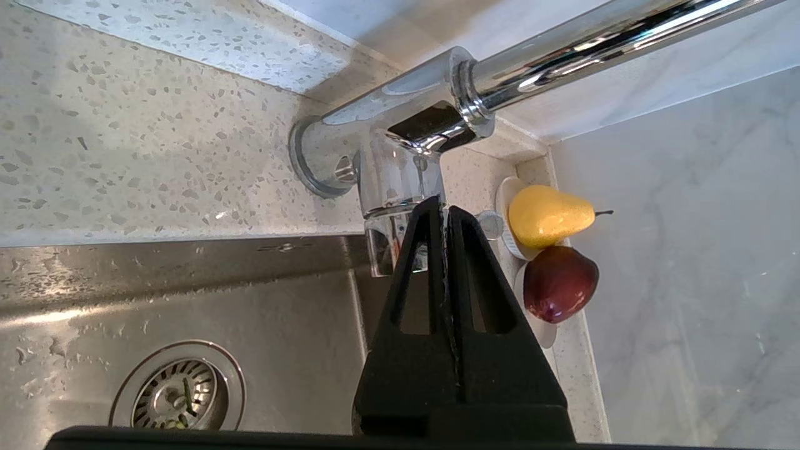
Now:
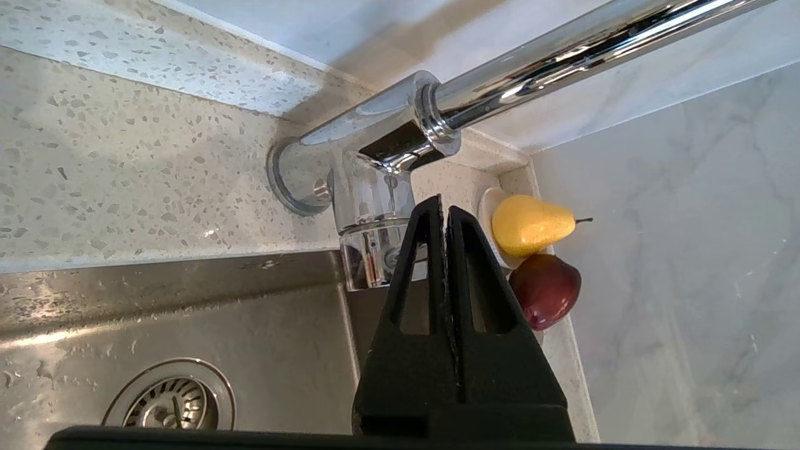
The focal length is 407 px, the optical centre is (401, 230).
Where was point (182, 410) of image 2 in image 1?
[193, 392]
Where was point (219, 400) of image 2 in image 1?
[229, 383]
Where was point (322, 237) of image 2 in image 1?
[342, 220]
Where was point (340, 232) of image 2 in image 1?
[365, 215]
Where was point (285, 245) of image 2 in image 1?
[306, 227]
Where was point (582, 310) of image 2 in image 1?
[598, 304]
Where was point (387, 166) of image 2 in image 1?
[417, 146]
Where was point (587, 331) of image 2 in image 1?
[601, 326]
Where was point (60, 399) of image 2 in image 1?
[73, 377]
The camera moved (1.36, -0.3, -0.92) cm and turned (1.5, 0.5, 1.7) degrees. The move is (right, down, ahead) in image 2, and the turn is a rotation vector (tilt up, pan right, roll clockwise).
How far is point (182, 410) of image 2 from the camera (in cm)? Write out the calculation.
In image 1: (193, 392)
Lens distortion: small
Corrected for the turn = (193, 392) rotated by (-1.5, -0.5, -1.7) degrees = (191, 412)
Parallax in x = 191 - 182 = 9 px, too small to triangulate
Depth ≈ 38.1 cm
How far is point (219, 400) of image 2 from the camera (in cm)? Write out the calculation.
In image 1: (229, 383)
Lens distortion: small
Corrected for the turn = (229, 383) rotated by (-1.5, -0.5, -1.7) degrees = (228, 401)
Parallax in x = 228 - 219 = 9 px, too small to triangulate
Depth ≈ 40.8 cm
